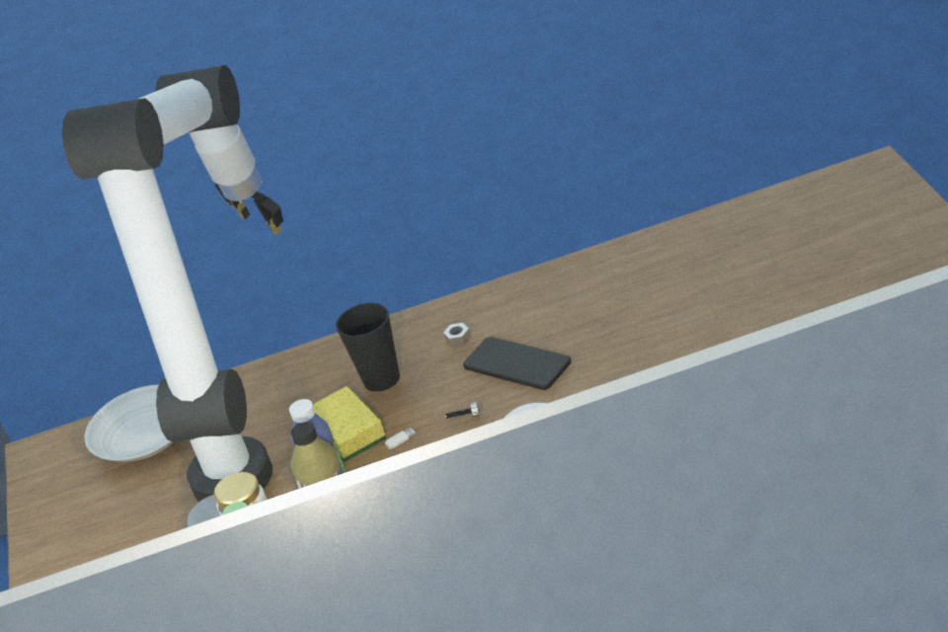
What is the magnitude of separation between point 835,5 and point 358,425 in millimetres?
2677

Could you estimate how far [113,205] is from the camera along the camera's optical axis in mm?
1973

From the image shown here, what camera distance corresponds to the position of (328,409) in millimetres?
2237

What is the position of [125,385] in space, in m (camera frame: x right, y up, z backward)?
(-0.794, -0.159, -3.738)

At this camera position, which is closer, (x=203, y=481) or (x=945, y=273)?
(x=945, y=273)

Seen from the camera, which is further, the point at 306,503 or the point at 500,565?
the point at 500,565

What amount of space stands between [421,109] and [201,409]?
2478mm

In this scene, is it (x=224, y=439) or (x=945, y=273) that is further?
(x=224, y=439)

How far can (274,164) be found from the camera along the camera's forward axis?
440.1 centimetres

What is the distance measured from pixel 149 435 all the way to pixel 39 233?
7.243 ft

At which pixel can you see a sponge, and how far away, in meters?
[350, 423], 2.202 meters

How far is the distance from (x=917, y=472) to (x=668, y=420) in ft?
1.068

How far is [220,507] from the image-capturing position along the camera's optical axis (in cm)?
200.5

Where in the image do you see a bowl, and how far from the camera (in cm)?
(127, 428), 235.4 cm

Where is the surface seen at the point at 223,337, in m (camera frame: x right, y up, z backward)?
(-0.582, -0.049, -3.806)

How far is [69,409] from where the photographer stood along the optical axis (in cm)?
371.3

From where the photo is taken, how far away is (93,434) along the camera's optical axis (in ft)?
7.636

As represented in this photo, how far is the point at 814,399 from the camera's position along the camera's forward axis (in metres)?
1.700

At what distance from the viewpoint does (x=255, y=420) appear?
2.310 m
